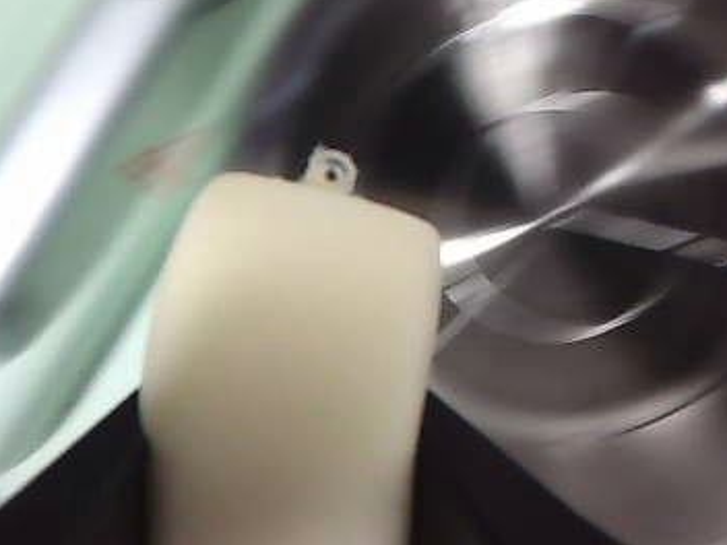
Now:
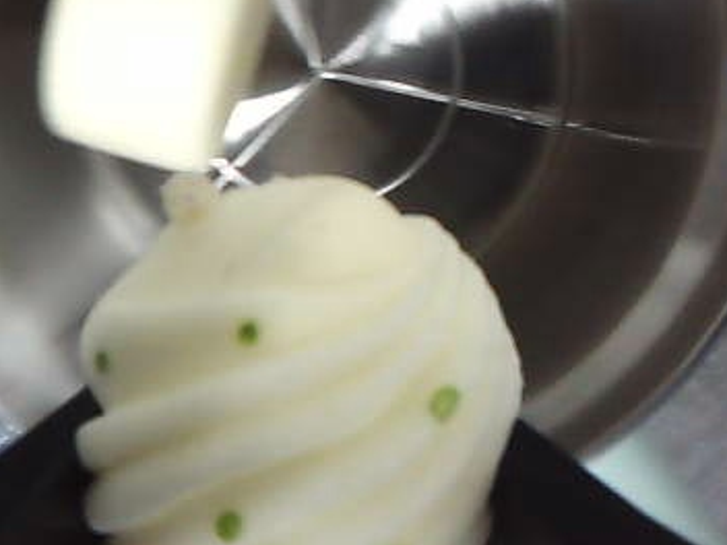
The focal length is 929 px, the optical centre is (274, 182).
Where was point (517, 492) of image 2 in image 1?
on the gripper
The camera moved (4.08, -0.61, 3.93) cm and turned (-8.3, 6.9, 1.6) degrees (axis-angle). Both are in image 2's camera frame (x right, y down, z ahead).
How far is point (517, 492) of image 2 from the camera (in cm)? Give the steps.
In image 1: it moves with the camera, so can't triangulate
Depth by eye ≈ 9.0 cm
